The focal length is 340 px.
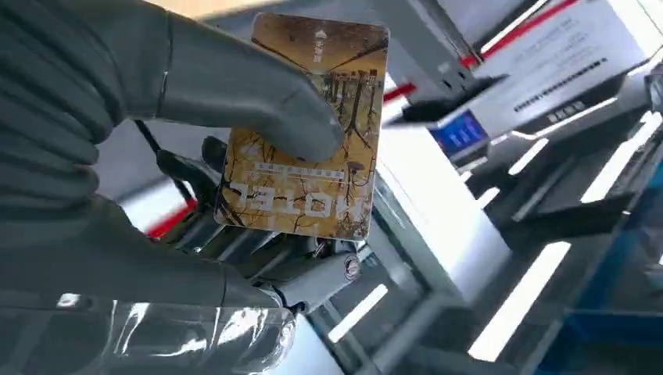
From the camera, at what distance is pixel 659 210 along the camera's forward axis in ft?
9.872

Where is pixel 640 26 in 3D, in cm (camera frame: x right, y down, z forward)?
(454.5, -242.2, 494.2)

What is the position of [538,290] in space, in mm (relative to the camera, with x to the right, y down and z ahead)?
(1747, 850, 2838)

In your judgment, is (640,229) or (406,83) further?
(640,229)

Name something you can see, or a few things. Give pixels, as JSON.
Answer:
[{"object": "card", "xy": [302, 186]}]

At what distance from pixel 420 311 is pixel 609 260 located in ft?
5.997

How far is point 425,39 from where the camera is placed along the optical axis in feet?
4.592

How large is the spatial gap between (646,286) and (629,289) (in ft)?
0.295

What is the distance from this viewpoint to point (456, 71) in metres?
1.382

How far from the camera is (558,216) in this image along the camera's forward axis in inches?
147.33

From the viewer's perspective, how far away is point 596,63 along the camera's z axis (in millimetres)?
5553

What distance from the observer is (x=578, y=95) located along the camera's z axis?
236.63 inches

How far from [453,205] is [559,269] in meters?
1.174

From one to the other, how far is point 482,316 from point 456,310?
0.340 meters

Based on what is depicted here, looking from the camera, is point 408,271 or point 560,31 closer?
point 408,271

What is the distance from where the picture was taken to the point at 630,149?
12.592 feet

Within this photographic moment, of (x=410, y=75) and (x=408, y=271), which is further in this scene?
(x=408, y=271)

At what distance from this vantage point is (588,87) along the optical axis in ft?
19.083
